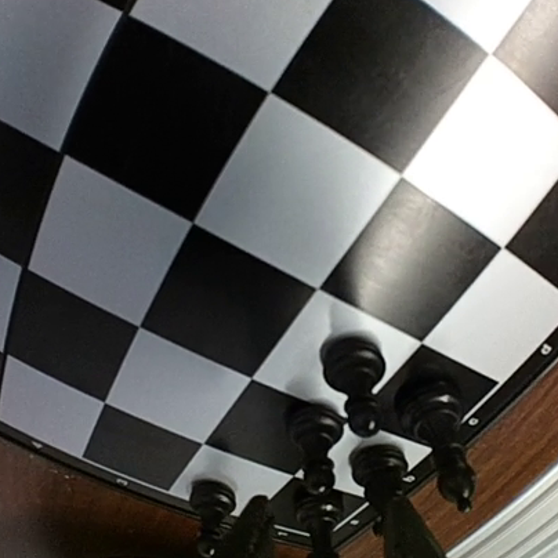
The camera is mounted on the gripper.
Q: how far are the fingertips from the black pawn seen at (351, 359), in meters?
0.038 meters from the fingertips.
